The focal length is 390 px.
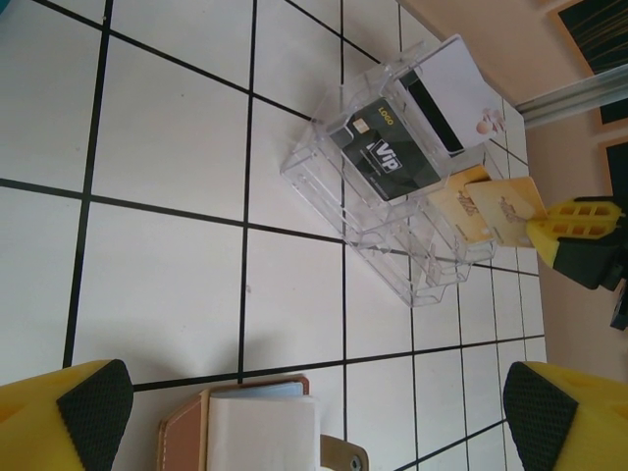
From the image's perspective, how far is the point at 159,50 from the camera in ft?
0.79

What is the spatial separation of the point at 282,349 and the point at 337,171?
0.513 ft

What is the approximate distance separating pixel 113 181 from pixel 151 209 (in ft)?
0.08

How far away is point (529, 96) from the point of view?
724 millimetres

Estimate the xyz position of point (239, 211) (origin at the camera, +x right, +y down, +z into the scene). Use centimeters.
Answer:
(-5.0, -1.8, 26.8)

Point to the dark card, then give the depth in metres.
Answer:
(388, 157), 0.303 metres

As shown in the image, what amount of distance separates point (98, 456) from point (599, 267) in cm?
32.8

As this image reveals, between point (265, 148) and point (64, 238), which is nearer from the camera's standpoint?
point (64, 238)

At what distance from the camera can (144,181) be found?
0.741 ft

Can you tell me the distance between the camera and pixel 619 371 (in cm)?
61.3

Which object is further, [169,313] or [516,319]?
[516,319]

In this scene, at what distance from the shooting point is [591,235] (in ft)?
0.93

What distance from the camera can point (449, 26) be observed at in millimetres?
535

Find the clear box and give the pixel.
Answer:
[412,280]

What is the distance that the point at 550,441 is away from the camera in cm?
7.7

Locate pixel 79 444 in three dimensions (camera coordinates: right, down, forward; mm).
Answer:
(-46, 41, 76)

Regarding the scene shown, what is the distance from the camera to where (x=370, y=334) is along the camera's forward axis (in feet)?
1.13

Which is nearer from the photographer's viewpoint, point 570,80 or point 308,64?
point 308,64

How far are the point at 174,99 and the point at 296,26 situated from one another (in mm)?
146
